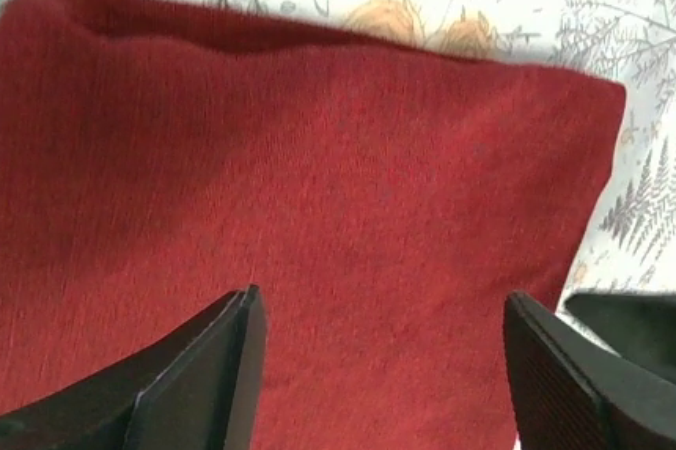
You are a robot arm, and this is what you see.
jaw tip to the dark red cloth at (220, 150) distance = 6.0 centimetres
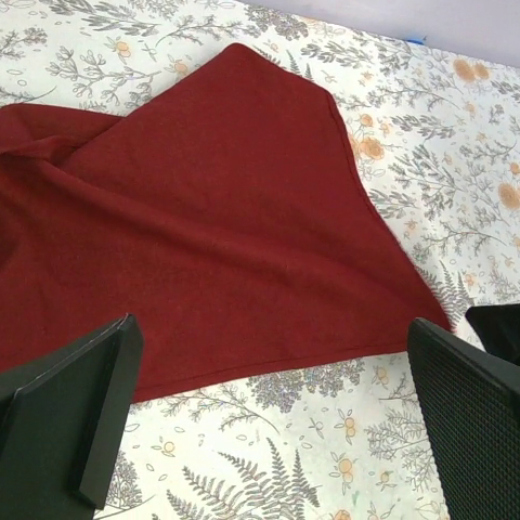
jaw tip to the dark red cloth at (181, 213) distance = 28.0 centimetres
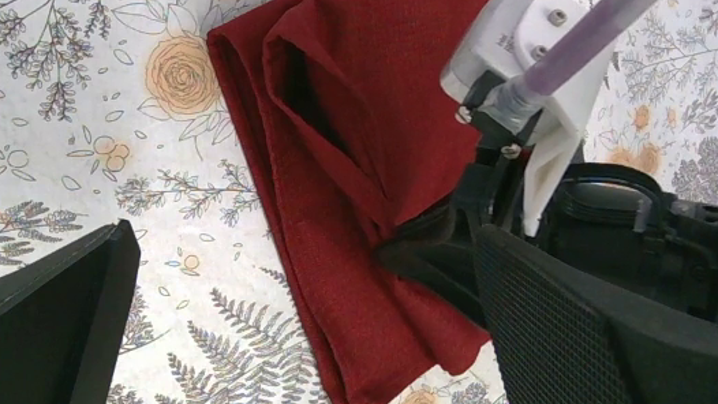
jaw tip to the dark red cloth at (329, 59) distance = 16.9 centimetres
